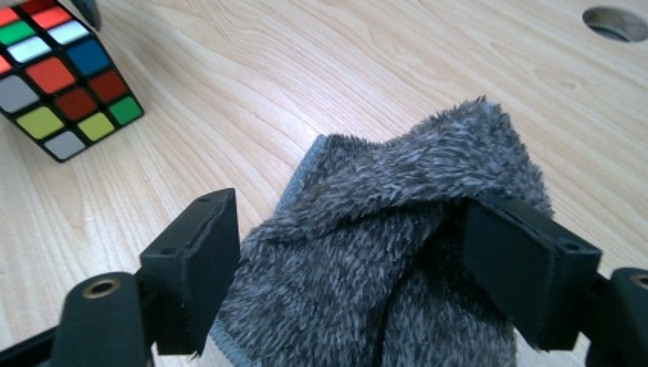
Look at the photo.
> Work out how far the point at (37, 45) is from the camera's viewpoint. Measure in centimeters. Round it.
Estimated at 16 centimeters.
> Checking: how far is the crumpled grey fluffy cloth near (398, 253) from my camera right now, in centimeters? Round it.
Looks like 9 centimeters.
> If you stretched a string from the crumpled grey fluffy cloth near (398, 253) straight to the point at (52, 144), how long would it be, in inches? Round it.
Roughly 8 inches.
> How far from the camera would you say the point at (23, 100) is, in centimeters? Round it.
Looks like 16 centimeters.
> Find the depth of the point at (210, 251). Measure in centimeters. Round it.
That's 8 centimeters.
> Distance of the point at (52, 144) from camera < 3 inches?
No
